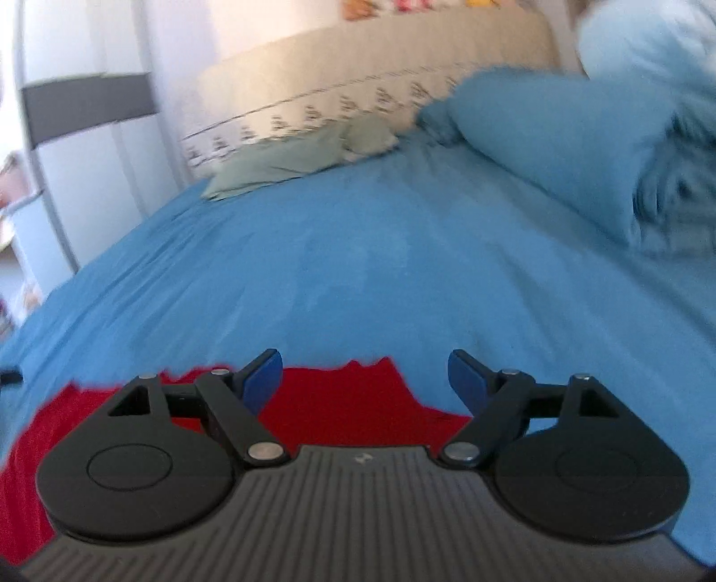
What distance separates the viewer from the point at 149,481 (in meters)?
0.044

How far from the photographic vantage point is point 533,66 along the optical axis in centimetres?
114.9

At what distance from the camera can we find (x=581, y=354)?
177 millimetres

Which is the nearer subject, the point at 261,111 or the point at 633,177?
the point at 633,177

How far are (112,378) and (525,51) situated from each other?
1.797 meters

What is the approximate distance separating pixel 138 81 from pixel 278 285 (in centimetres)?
173.7

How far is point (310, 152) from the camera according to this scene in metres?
0.942

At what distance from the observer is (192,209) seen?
0.875 m

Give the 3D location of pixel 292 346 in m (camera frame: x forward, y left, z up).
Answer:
(0.257, 0.056, -0.044)

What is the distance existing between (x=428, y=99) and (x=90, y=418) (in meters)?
1.448

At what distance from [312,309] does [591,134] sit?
1.193ft

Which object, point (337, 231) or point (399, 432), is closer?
point (399, 432)

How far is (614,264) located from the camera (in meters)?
0.237

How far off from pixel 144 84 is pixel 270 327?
1816 millimetres

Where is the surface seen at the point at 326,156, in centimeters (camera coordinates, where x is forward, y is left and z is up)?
(95.0, 11.4, 40.9)

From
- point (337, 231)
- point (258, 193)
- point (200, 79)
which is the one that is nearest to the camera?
point (337, 231)

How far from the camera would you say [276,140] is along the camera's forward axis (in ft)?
3.212

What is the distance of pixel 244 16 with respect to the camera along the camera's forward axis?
1048 mm

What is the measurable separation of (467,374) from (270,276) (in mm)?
300

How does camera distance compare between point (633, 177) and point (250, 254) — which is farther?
point (250, 254)

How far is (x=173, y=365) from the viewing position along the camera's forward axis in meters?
0.265

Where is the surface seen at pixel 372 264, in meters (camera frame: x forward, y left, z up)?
(0.332, -0.010, 0.027)

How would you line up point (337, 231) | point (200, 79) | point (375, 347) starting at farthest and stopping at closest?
point (200, 79), point (337, 231), point (375, 347)
